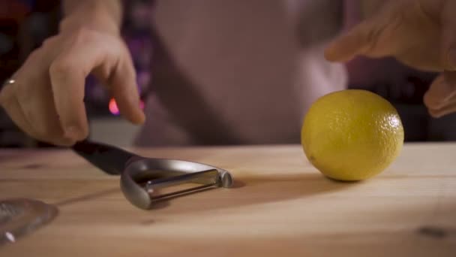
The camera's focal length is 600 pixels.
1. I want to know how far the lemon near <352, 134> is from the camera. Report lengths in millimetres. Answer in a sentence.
From where the picture was taken, the lemon near <352, 134> is about 425 millimetres away.
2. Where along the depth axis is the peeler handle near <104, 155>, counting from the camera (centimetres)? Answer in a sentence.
The peeler handle near <104, 155> lies at roughly 49.5 centimetres from the camera.
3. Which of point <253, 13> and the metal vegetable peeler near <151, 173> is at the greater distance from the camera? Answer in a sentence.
Seen from the camera, of point <253, 13> and the metal vegetable peeler near <151, 173> the further one is point <253, 13>.
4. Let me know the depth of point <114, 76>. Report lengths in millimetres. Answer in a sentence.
The range from the camera to point <114, 76> is 561 millimetres.
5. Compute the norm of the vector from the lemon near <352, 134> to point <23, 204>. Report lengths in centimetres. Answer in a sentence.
Between the lemon near <352, 134> and point <23, 204>, the distance is 23.4 centimetres.
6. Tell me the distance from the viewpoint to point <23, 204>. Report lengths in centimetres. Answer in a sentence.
Point <23, 204> has a depth from the camera of 41.7 centimetres.
